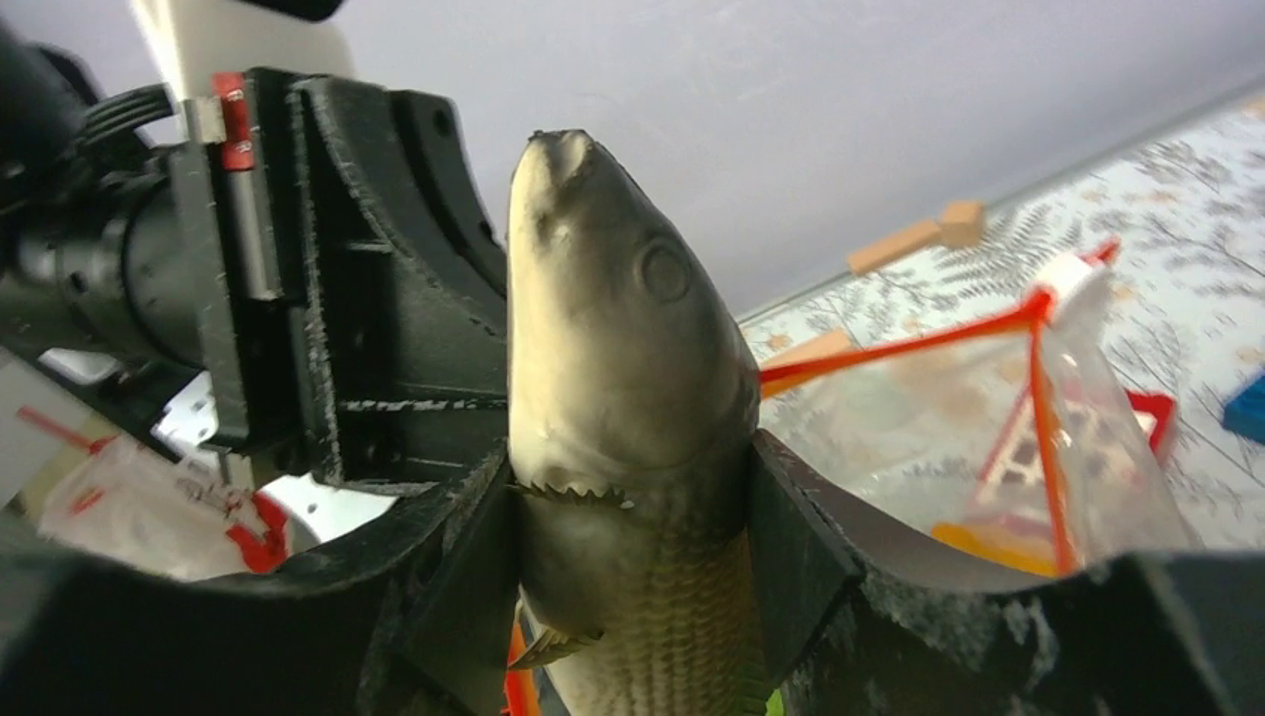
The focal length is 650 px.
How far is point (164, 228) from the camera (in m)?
0.161
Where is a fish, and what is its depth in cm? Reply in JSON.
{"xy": [634, 373], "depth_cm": 10.6}
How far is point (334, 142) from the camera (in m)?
0.139
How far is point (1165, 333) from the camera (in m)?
0.363
